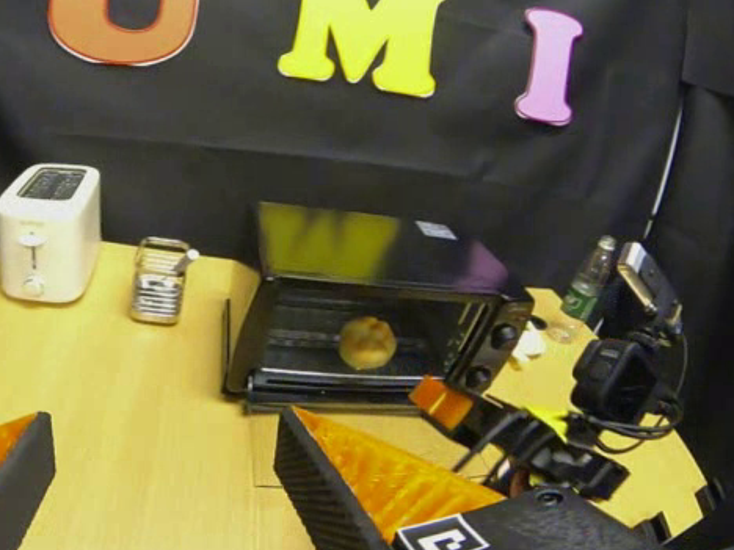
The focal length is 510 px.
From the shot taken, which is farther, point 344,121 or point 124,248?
point 344,121

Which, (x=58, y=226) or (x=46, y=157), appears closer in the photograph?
(x=58, y=226)

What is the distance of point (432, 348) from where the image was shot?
2.100 ft

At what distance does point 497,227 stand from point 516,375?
47.2 cm

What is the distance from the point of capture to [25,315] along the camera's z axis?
52.2 cm

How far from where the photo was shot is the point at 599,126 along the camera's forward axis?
3.381ft

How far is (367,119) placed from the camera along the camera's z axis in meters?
0.902

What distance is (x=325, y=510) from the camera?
0.113 metres

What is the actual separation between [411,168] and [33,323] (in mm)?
735

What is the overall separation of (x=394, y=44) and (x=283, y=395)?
722 mm

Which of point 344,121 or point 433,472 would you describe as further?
point 344,121

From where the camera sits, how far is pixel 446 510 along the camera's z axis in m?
0.105

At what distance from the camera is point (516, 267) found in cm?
115.7

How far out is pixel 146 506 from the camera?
1.216 feet

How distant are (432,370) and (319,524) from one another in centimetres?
49.9

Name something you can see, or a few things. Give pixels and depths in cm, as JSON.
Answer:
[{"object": "pale wooden table", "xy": [119, 448], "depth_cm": 41.5}]

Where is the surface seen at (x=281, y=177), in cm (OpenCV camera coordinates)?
(-15.2, -20.0, 88.8)

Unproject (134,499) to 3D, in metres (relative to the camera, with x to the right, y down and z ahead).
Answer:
(-0.182, 0.235, 0.372)
